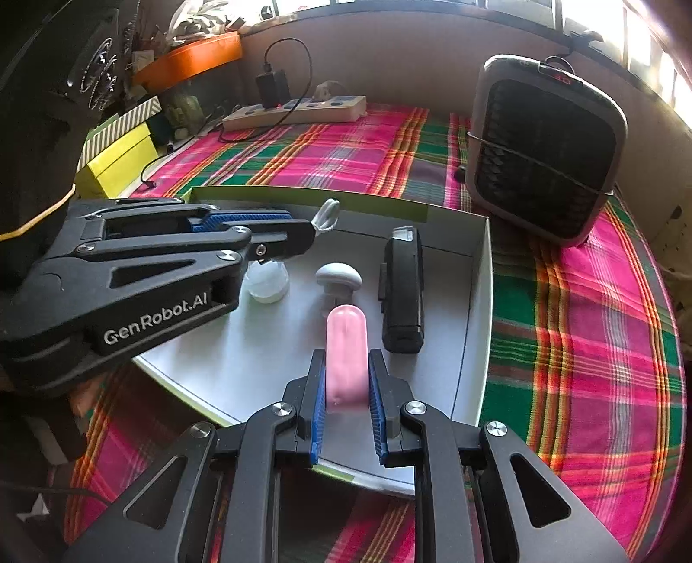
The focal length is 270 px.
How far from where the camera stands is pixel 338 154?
10.52 inches

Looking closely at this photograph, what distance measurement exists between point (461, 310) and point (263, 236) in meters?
0.11

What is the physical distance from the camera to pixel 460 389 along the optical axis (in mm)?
114

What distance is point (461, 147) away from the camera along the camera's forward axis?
0.873 ft

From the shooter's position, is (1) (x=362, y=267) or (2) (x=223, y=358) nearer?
(2) (x=223, y=358)

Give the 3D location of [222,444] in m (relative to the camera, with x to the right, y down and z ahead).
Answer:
(-0.036, 0.045, 0.064)

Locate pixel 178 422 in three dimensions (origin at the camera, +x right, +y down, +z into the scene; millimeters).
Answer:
(-97, 77, 120)

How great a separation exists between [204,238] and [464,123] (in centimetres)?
41.0

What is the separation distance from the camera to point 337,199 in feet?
0.55

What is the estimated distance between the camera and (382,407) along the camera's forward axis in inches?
3.08

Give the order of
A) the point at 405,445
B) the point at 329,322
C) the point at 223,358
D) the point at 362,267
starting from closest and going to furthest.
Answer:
the point at 405,445, the point at 329,322, the point at 223,358, the point at 362,267

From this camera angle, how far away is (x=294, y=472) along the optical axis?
10.5 centimetres

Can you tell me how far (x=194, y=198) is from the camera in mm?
205

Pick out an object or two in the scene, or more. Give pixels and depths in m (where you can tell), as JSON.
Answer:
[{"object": "grey heater", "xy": [545, 152], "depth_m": 0.117}, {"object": "pink capsule-shaped case", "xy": [346, 351], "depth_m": 0.108}, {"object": "black charger", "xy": [272, 89], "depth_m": 0.335}, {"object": "small clear jar", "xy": [268, 282]}]

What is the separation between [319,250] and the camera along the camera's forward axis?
180mm

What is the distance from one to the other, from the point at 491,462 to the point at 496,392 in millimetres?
75

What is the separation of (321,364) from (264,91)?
44.9cm

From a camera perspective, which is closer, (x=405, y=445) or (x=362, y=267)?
(x=405, y=445)
